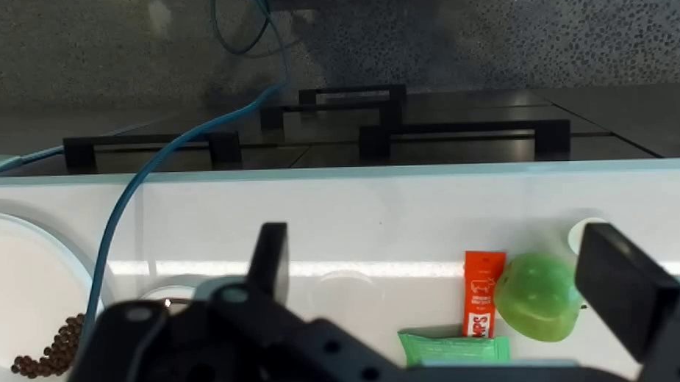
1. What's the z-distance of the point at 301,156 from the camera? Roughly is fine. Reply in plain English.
The camera is separated from the point at 301,156 by 62 centimeters.
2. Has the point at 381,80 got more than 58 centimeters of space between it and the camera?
yes
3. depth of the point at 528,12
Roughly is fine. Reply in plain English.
The camera is separated from the point at 528,12 by 117 centimeters.
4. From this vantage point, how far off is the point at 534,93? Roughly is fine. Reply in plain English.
Relative to the camera, the point at 534,93 sits at a depth of 113 centimeters.
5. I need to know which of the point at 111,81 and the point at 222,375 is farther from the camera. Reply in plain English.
For the point at 111,81 versus the point at 222,375, the deeper object is the point at 111,81.
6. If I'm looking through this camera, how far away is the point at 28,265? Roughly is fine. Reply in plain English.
From the lens, the point at 28,265 is about 56 centimeters away.
